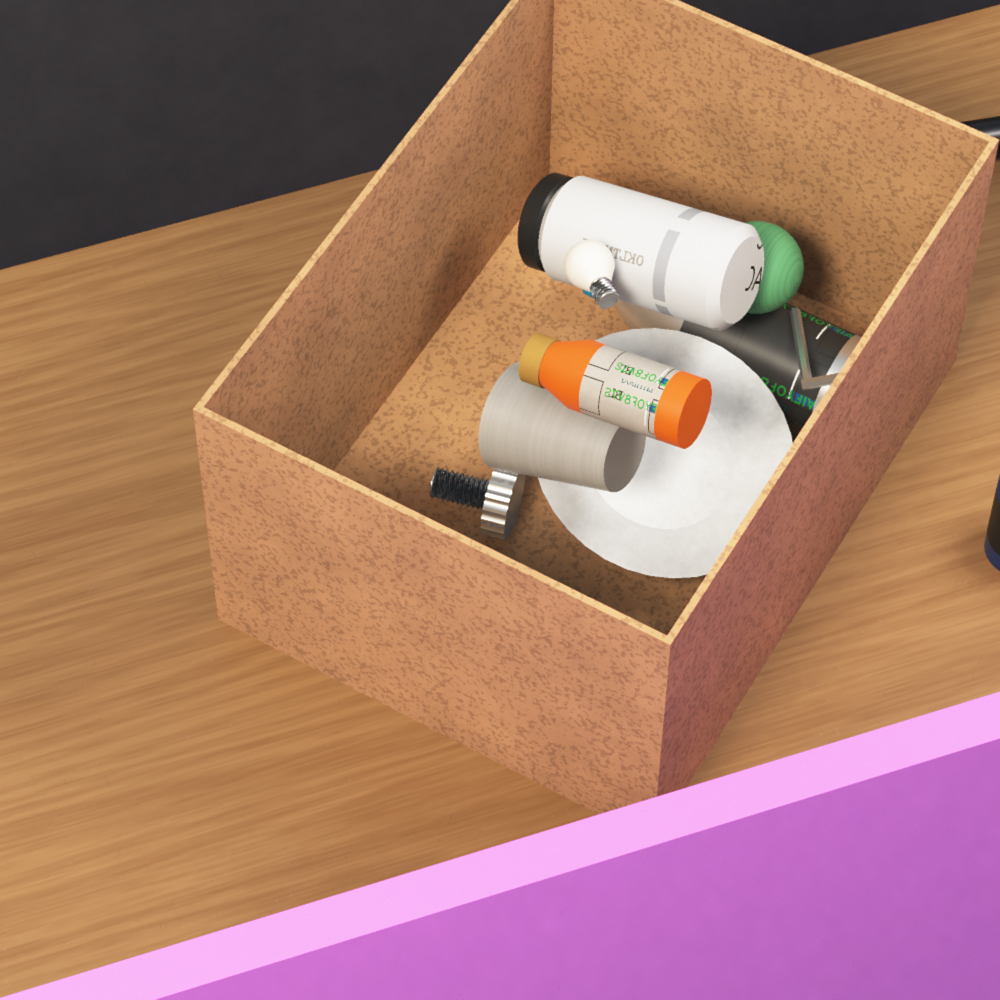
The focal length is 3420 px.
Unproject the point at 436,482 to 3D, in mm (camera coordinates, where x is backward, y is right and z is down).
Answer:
(-2083, -39, -11)

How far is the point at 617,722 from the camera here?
1898mm

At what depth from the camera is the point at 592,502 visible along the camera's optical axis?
2060mm

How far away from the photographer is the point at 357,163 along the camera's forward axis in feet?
8.658

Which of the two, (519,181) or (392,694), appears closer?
(392,694)

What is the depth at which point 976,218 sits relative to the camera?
203.7cm

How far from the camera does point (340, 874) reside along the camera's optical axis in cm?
197.3

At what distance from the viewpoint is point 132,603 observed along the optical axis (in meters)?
2.074

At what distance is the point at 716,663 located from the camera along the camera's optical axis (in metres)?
1.928

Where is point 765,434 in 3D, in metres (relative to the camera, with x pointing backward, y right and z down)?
(-2.096, 0.163, -0.040)

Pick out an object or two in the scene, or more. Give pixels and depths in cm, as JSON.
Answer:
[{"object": "cup", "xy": [554, 438], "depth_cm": 198.9}, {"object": "bolt", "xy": [483, 496], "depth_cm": 208.1}]

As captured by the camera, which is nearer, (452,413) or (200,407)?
(200,407)

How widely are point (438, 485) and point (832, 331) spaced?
262 millimetres

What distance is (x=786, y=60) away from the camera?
2.036m

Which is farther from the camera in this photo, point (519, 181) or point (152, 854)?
point (519, 181)

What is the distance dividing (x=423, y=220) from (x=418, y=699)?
11.58 inches

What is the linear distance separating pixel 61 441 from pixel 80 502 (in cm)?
4.8

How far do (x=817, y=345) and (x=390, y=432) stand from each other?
272 mm
